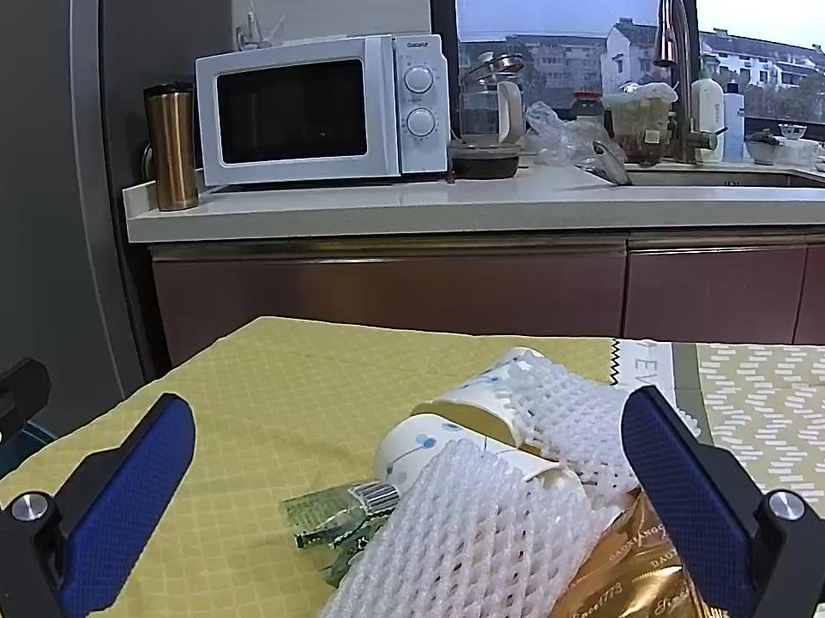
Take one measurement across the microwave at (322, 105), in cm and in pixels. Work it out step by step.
Actual size ~ 24.5 cm
Edges: (320, 38), (326, 179)
Size in the image = sqrt((326 - 320)**2 + (179 - 38)**2) = 141 px
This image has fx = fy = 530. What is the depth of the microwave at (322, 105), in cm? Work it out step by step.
Distance from the camera = focal length * actual size / size in the image = 530 * 24.5 / 141 = 92.1 cm
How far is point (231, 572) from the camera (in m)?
0.22
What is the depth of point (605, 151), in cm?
79.8
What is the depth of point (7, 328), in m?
0.71
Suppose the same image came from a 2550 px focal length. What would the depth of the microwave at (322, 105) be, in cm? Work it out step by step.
Distance from the camera = focal length * actual size / size in the image = 2550 * 24.5 / 141 = 443.1 cm
